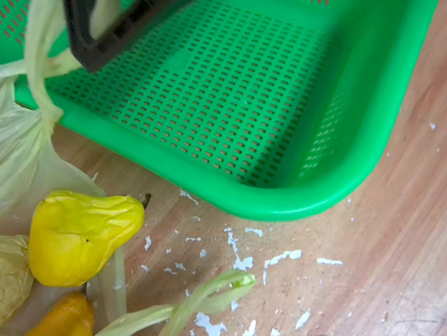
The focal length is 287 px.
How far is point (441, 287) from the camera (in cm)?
21.0
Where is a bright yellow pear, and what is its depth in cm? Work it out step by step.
Pixel: (84, 237)
Opposite edges: (30, 235), (123, 244)
Size in the image = √((123 − 30)² + (244 − 235)²) = 93 px
Physical size ≈ 6.6 cm
Distance = focal length × physical size / size in the image = 287 × 6.6 / 93 = 20.4 cm
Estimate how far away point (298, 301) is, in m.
0.221
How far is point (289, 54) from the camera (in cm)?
28.5
